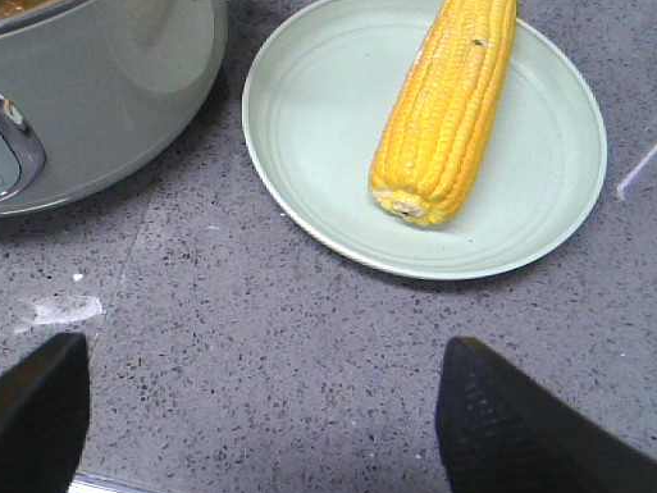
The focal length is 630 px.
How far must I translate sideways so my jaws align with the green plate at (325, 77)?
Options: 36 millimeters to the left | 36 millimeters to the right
36 millimeters to the right
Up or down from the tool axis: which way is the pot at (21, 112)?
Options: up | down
up
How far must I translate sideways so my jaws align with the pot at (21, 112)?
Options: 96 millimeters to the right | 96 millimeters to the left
96 millimeters to the left
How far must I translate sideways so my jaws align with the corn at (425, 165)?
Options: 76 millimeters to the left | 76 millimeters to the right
76 millimeters to the right
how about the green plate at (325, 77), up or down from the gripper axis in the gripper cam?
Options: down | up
up
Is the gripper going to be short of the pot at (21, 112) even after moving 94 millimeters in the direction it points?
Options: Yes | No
Yes
